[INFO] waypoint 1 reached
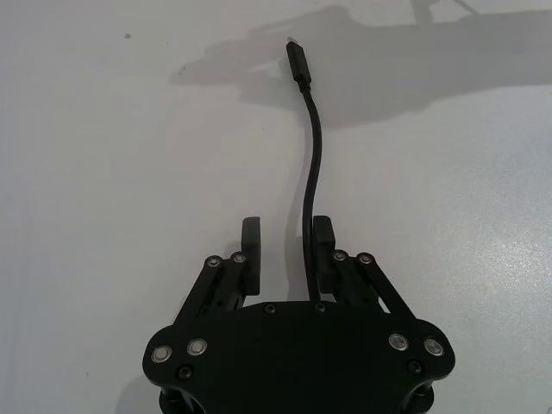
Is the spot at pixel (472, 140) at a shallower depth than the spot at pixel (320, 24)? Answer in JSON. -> {"estimate": true}
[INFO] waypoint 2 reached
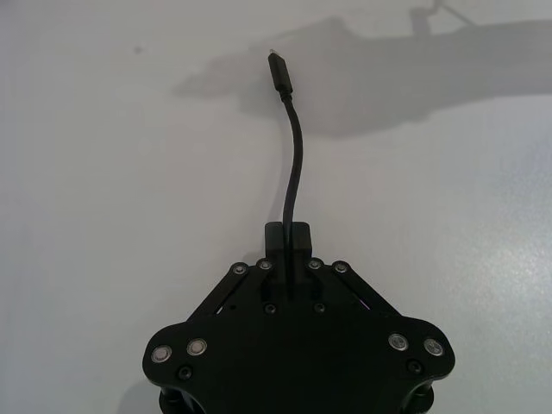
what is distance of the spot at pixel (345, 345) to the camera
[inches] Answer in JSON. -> {"estimate_in": 4.1}
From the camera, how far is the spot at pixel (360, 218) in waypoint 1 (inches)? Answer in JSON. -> {"estimate_in": 7.5}
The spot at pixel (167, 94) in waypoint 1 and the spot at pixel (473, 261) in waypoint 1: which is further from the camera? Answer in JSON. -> {"estimate": "spot at pixel (167, 94) in waypoint 1"}
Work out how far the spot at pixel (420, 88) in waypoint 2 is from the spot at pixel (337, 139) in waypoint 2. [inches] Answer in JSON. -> {"estimate_in": 2.7}
